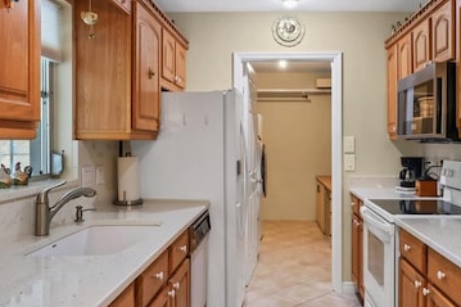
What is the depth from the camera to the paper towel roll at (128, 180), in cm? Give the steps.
Edge pixels: (128, 155), (129, 204)
Actual span parallel to the image plane ~ 31.8 cm
Span in the image = sqrt((129 - 128)**2 + (204 - 155)**2) = 49 px
Focal length ~ 410 px
Depth = focal length * actual span / span in the image = 410 * 31.8 / 49 = 266.1 cm
